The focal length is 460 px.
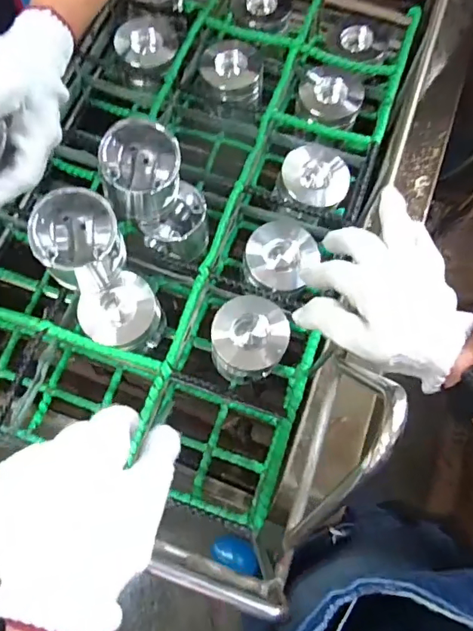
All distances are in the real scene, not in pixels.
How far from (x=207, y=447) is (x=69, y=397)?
0.662ft

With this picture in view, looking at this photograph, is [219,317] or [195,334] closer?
[219,317]

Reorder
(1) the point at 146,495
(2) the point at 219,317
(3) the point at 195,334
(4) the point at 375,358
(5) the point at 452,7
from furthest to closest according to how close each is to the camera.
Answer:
(5) the point at 452,7
(3) the point at 195,334
(2) the point at 219,317
(4) the point at 375,358
(1) the point at 146,495

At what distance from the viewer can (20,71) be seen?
386 mm

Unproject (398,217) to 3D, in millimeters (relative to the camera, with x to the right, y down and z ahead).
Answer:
(144, -87, 412)

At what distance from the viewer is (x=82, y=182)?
747 millimetres

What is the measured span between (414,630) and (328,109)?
26.01 inches

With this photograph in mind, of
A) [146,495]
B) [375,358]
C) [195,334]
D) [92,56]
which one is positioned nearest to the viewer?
[146,495]

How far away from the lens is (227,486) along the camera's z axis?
612 mm

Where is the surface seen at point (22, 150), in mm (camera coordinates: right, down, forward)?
(-192, -148, 414)

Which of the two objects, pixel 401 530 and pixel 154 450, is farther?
pixel 401 530

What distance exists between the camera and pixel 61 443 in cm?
30.0

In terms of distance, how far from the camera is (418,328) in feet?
1.150

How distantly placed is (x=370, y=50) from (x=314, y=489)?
0.658 m

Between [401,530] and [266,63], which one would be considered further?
[266,63]

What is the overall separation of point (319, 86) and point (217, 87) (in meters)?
0.153

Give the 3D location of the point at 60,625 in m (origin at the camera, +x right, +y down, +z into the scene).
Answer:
(-0.088, 0.155, 0.230)

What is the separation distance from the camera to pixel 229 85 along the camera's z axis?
0.708 meters

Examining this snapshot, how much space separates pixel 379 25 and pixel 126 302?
0.567 m

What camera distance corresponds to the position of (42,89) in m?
0.404

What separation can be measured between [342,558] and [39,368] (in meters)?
0.415

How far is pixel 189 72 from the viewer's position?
2.365 ft

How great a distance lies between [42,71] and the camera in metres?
0.402
